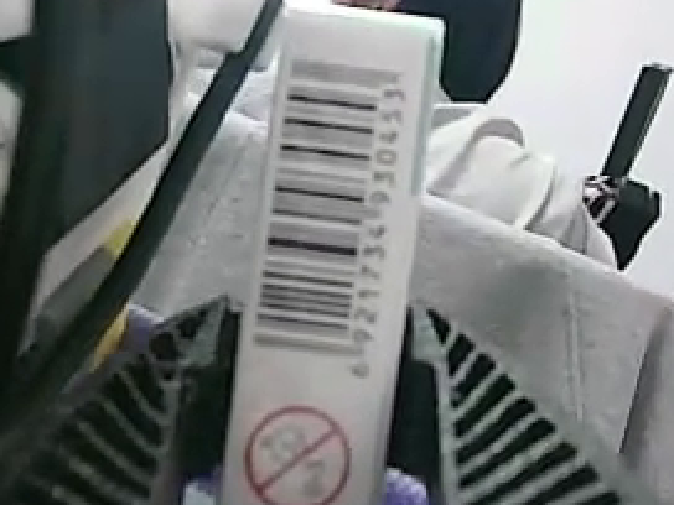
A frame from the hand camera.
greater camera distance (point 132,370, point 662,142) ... point 662,142
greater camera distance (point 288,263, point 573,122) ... point 573,122
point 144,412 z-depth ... 11.0 cm
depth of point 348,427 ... 12.1 cm
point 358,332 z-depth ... 12.0 cm
